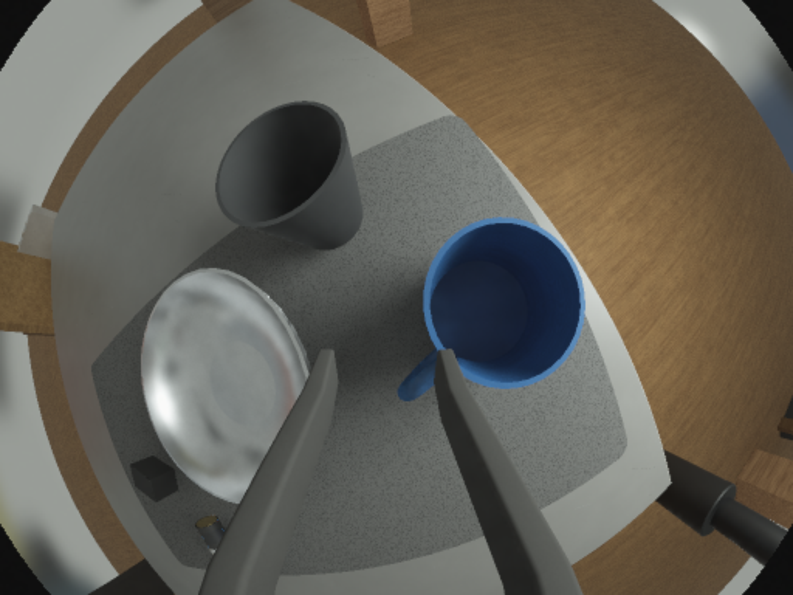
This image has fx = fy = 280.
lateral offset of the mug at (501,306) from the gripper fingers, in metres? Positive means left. -0.088
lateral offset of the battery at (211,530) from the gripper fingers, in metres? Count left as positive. 0.206
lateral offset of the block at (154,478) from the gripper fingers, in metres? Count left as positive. 0.279
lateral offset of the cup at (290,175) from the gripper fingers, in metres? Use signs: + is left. 0.077
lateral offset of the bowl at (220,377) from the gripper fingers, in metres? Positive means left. 0.162
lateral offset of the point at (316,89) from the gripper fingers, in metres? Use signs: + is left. 0.080
